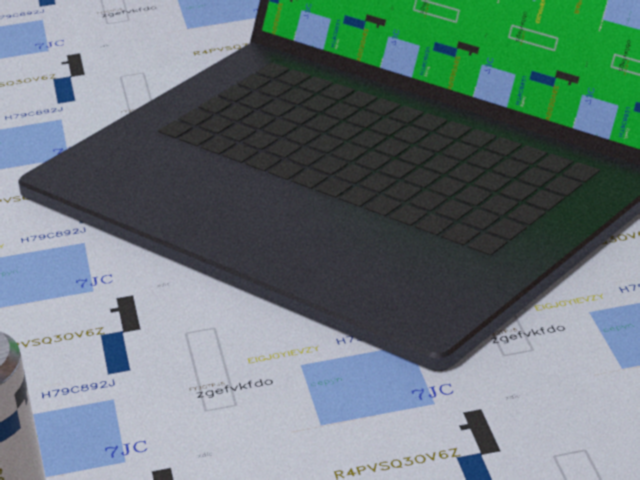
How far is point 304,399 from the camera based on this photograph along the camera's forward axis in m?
0.984

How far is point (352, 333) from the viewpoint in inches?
40.30

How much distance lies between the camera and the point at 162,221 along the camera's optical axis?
1.121 metres

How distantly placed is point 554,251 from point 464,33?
0.205 meters

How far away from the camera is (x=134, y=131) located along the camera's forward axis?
121.8cm

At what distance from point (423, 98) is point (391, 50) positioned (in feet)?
0.138

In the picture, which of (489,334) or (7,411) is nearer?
(7,411)

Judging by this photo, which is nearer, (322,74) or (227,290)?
(227,290)

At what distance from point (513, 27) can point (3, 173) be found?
0.337m

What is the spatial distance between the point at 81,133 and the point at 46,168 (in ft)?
0.219

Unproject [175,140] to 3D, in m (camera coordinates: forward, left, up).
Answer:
(1.203, 0.092, 0.063)

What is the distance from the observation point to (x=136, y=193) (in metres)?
1.151

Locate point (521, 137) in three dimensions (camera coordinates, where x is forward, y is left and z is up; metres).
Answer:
(1.173, -0.125, 0.063)

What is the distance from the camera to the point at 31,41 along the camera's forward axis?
4.491 ft

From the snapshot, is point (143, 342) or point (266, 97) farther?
point (266, 97)

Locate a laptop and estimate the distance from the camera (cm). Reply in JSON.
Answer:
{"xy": [382, 162], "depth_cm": 115.8}

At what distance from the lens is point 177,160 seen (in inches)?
46.51

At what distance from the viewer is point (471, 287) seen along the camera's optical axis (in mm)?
1038
